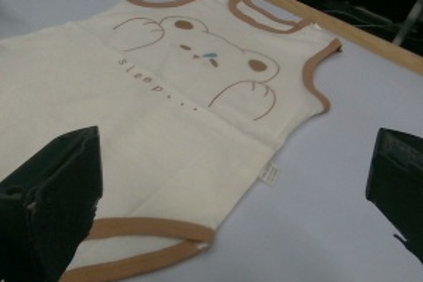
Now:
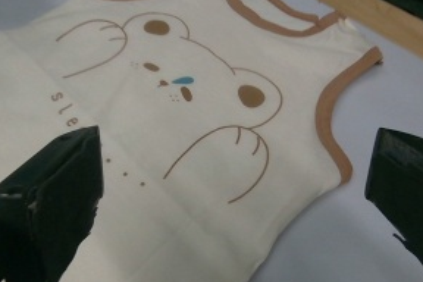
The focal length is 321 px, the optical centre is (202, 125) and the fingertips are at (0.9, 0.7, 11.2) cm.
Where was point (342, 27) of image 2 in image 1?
[313, 27]
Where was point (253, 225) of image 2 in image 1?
[271, 130]
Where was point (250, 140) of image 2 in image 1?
[261, 88]
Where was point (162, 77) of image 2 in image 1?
[194, 53]
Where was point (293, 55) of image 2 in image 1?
[282, 43]
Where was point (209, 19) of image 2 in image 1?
[220, 21]
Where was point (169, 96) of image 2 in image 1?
[202, 63]
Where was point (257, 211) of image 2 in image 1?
[272, 124]
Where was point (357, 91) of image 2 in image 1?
[327, 65]
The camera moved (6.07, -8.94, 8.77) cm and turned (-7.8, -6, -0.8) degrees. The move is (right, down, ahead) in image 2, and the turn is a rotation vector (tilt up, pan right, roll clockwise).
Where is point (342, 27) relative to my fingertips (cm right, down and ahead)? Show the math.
In image 1: (313, 27)
Lens distortion: small
Corrected for the turn = (313, 27) rotated by (7.8, 6, 0.8) degrees = (361, -27)
Disparity in y = -27 - 27 = -54 px
Pixels from centre = -27 - 125 = -152 px
Depth = (focal length * move down - pixels from centre * move ahead) / disparity = (321 * (-8.94) - (-152) * 8.77) / (-54) = (-2869.74 - (-1333.04)) / (-54) = -1536.7 / (-54) = 28.5 cm
Right of the camera ~ 12.6 cm
Down from the camera ~ -8.8 cm
From the fingertips = (right, down, depth) - fingertips = (12.6, -8.8, 28.5) - (0.9, 0.7, 11.2) = (11.7, -9.5, 17.3) cm
Would closing now pinch that exact spot? no
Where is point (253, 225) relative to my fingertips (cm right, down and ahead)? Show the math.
In image 1: (271, 130)
Lens distortion: small
Corrected for the turn = (271, 130) rotated by (7.8, 6, 0.8) degrees = (308, 87)
Disparity in y = 87 - 225 = -138 px
Pixels from centre = 87 - 125 = -38 px
Depth = (focal length * move down - pixels from centre * move ahead) / disparity = (321 * (-8.94) - (-38) * 8.77) / (-138) = (-2869.74 - (-333.26)) / (-138) = -2536.48 / (-138) = 18.4 cm
Right of the camera = (x - centre x) * depth / focal length = (253 - 202) * 18.4 / 321 = 2.9 cm
Down from the camera = (y - centre y) * depth / focal length = (225 - 125) * 18.4 / 321 = 5.7 cm
From the fingertips = (right, down, depth) - fingertips = (2.9, 5.7, 18.4) - (0.9, 0.7, 11.2) = (2.0, 5.0, 7.2) cm
Would closing now pinch that exact spot? no
